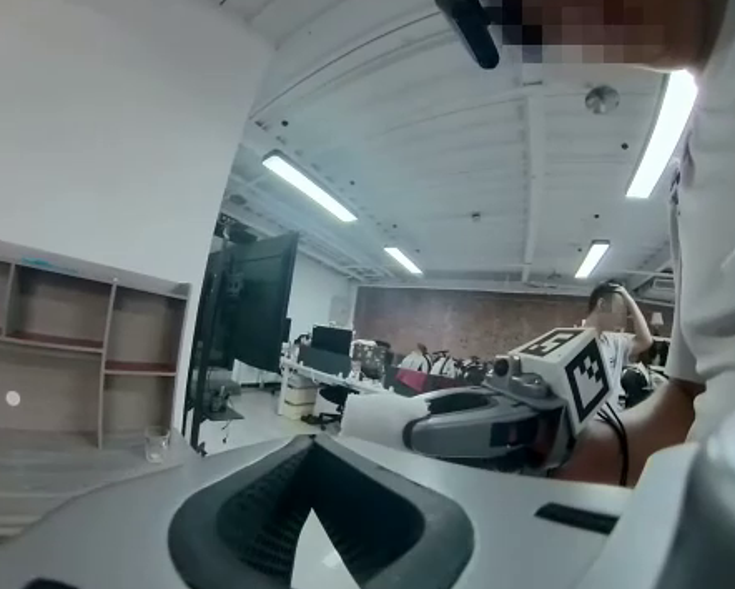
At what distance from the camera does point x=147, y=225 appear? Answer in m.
around 0.685 m
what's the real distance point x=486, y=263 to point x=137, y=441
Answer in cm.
around 503.2 cm
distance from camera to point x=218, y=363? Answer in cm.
around 338.3 cm
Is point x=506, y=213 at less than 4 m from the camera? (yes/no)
yes
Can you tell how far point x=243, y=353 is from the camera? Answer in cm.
around 123.7 cm
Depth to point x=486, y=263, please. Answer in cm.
around 449.9 cm
